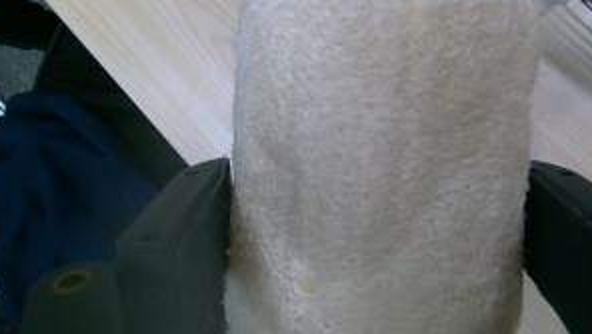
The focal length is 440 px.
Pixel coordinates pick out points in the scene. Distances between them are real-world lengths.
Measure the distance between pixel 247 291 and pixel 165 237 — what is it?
0.078 feet

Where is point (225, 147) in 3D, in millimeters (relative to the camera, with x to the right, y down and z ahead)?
(-40, -12, 256)

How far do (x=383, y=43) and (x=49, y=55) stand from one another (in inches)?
22.60

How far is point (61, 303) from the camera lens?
6.3 cm

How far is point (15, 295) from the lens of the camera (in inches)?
13.46

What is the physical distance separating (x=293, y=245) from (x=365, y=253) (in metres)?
0.013

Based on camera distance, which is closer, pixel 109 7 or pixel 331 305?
pixel 331 305

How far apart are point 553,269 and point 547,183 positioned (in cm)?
1.7

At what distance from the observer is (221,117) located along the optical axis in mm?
254

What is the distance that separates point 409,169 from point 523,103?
0.024 meters

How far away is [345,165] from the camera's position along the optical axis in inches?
2.78

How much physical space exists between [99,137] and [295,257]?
0.327 metres

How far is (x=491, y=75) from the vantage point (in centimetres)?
6.8

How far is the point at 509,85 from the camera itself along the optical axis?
69mm

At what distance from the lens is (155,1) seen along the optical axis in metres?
0.261

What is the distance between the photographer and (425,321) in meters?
0.076

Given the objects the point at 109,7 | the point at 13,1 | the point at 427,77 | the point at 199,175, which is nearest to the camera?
the point at 427,77

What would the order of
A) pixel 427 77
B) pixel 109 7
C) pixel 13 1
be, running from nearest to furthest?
pixel 427 77
pixel 109 7
pixel 13 1

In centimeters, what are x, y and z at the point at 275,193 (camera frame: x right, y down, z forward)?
(-0.4, 0.5, 7.9)

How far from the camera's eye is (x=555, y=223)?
0.257 feet

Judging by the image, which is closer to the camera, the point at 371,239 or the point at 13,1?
the point at 371,239

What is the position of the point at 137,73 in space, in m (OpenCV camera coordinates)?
(-0.097, -0.058, 0.276)
